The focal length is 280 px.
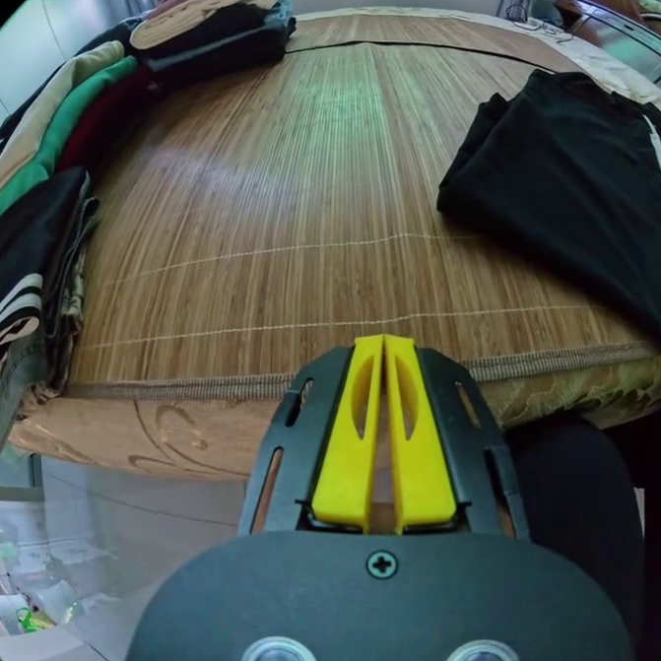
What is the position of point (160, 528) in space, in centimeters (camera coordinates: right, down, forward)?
(-64.7, 67.1, 74.2)

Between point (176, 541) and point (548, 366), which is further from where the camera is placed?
point (176, 541)

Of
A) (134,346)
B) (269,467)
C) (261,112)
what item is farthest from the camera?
(261,112)

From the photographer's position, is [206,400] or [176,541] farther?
[176,541]

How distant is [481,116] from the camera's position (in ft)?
0.830

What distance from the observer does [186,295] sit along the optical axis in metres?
0.241

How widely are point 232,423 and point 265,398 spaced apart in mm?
43

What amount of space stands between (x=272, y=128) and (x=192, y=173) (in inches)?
4.93

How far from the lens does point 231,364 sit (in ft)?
0.677

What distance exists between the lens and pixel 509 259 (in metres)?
0.198

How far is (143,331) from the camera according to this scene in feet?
0.772

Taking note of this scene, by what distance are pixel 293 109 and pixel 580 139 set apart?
1.390 ft

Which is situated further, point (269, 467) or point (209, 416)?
point (209, 416)

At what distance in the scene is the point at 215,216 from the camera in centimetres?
27.7

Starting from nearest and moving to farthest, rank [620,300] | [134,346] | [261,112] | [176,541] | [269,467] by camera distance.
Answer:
1. [269,467]
2. [620,300]
3. [134,346]
4. [261,112]
5. [176,541]

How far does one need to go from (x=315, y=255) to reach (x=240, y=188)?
145mm

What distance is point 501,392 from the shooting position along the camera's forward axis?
0.170m

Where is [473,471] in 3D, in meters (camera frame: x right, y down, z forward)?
(0.038, 0.038, 0.062)

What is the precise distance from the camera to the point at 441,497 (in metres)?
0.058

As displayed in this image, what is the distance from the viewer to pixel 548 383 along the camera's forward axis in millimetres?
161

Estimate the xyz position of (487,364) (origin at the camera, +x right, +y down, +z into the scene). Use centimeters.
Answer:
(10.7, 2.3, 16.9)

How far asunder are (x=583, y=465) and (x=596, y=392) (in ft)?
0.220

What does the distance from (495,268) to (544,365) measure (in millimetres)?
88
